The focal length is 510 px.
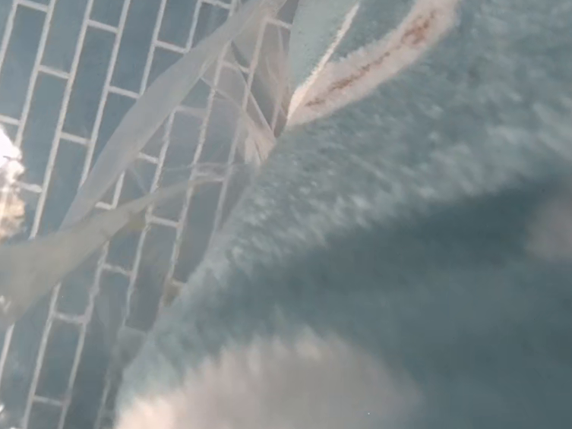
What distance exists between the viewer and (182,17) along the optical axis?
1.890 ft

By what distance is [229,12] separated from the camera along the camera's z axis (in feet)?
1.949

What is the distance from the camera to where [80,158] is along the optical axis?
21.89 inches

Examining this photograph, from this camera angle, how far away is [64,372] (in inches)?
23.17

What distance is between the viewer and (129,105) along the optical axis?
56.8 centimetres

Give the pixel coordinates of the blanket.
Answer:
(549,57)

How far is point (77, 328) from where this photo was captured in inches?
23.08

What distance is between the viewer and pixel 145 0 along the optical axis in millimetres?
559
